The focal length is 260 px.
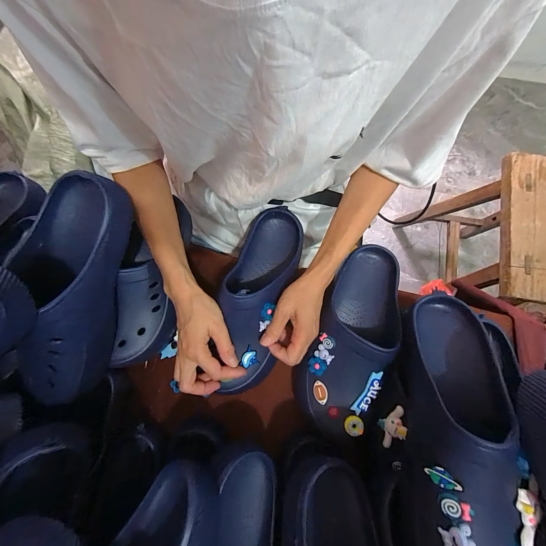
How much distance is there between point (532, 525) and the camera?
0.224m

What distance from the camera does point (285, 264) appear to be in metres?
0.406

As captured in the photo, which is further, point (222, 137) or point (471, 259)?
point (471, 259)

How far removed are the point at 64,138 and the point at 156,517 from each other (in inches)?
34.74

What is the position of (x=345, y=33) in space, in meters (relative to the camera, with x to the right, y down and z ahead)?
(0.045, -0.149, 0.162)

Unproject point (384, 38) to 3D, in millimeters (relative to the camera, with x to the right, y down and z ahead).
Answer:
(72, -152, 169)

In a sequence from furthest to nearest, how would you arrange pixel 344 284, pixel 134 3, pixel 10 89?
pixel 10 89 → pixel 344 284 → pixel 134 3

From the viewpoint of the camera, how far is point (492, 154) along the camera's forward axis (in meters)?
1.266

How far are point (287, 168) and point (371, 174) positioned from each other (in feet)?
0.442

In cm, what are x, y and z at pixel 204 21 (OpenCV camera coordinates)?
(-4.0, -14.6, 15.1)

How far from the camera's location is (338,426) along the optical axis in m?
0.342

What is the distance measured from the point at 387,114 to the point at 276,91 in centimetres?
12.5

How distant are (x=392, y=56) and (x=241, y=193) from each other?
0.214m

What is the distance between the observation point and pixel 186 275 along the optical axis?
0.337 meters

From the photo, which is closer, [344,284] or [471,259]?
[344,284]

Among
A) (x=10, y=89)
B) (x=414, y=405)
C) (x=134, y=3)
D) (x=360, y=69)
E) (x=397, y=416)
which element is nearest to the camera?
(x=134, y=3)

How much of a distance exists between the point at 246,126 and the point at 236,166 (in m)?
0.086

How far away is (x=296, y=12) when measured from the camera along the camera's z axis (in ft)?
0.482

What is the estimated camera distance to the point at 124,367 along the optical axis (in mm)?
419

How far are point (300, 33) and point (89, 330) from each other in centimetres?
36.3

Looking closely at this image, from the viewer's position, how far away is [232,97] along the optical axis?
0.205m

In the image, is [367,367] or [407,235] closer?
[367,367]

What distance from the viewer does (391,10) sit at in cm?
15.5
